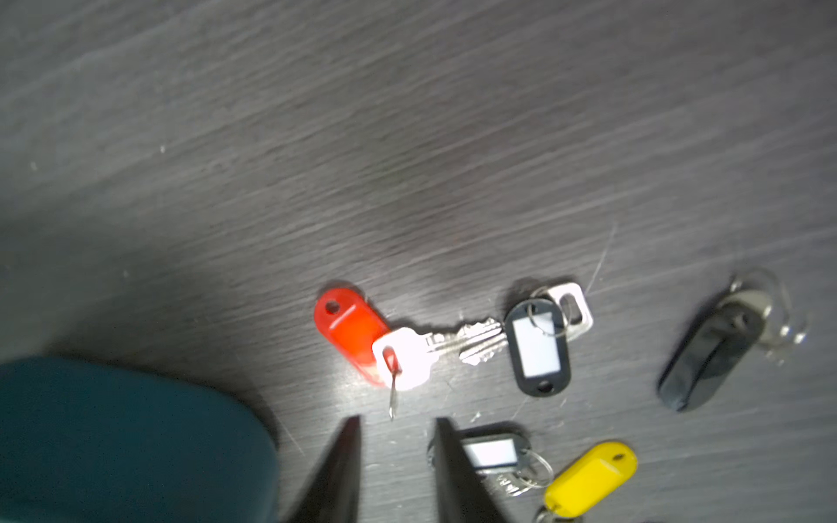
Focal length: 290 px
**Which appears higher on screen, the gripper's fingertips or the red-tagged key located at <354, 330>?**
the red-tagged key located at <354, 330>

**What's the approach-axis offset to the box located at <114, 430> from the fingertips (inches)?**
0.3 inches

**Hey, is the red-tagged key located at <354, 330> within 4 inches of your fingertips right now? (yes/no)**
yes

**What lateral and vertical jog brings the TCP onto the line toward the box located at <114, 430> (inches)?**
left by 4.3 inches, then down by 0.5 inches

